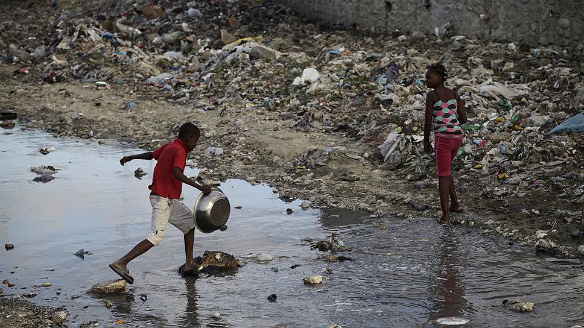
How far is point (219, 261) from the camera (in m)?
9.500
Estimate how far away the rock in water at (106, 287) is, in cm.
860.2
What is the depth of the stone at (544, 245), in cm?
965.6
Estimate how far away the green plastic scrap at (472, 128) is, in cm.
1539.1
